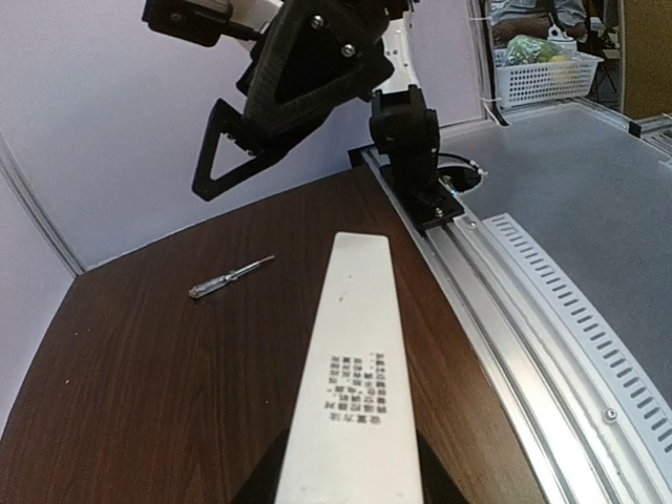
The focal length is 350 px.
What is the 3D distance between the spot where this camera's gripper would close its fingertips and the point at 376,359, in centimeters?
2.7

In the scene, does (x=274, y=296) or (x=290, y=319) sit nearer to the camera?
(x=290, y=319)

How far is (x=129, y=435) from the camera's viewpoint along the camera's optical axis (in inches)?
12.11

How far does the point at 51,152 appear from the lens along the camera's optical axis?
1.787ft

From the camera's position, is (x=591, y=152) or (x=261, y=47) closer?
(x=261, y=47)

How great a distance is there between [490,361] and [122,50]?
0.73 meters

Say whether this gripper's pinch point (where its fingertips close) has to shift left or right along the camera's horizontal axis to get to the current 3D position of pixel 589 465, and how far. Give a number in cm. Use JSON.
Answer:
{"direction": "right", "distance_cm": 17.6}

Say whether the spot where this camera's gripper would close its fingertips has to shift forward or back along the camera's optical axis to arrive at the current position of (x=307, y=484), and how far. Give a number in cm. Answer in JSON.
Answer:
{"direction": "back", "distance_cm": 3.3}

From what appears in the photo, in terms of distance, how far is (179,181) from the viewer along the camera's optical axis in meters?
0.64

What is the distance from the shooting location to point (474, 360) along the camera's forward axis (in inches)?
11.27

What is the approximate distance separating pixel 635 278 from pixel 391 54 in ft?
1.32

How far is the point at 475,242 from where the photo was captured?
400 millimetres

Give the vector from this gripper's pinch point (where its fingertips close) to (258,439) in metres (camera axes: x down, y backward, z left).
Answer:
(0.103, -0.186, 0.077)

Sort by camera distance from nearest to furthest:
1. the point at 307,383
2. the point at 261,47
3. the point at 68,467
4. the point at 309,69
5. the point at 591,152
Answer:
1. the point at 307,383
2. the point at 309,69
3. the point at 261,47
4. the point at 68,467
5. the point at 591,152

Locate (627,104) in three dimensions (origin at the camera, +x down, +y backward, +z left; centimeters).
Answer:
(-129.2, -205.6, -230.8)

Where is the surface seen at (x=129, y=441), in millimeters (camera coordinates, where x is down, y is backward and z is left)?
(194, -301, 233)

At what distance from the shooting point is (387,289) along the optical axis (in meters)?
0.13

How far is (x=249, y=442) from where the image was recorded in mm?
279

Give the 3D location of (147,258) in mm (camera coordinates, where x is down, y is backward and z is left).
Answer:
(-7, -604, 377)

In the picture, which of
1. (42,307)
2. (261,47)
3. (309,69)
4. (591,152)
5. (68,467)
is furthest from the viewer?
(42,307)

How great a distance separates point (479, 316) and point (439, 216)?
16.4 cm

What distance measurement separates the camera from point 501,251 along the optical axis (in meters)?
0.37

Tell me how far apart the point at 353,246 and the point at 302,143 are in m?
0.53

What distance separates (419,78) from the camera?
61.0 centimetres

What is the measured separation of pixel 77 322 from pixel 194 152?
1.287 feet

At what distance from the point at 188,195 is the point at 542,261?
63.7 cm
